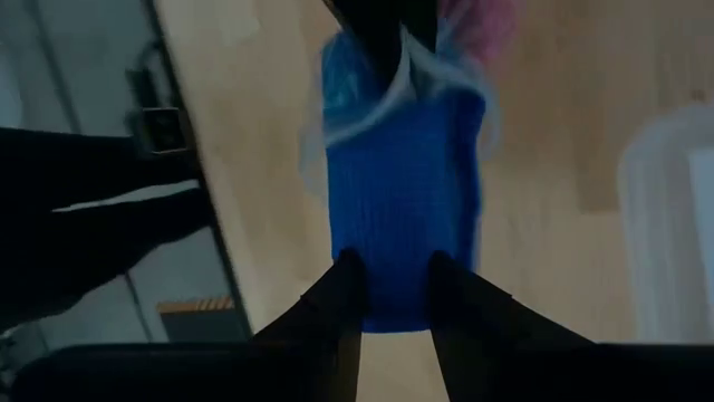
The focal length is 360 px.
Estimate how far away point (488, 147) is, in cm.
24.2
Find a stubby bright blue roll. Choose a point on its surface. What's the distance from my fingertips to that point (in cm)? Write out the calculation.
Where the fingertips would meet: pixel (395, 264), depth ≈ 10.9 cm
Stubby bright blue roll: pixel (403, 169), depth ≈ 9.2 cm
Ahead = object depth - fingertip depth = 9.2 - 10.9 = -1.7 cm
Right of the fingertips ≈ 0.0 cm
Down from the fingertips ≈ -2.7 cm
Total distance = sqrt(ahead^2 + right^2 + down^2) = sqrt((-1.7)^2 + 0.0^2 + (-2.7)^2) = 3.2 cm
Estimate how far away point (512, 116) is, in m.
0.230
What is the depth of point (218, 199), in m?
0.383
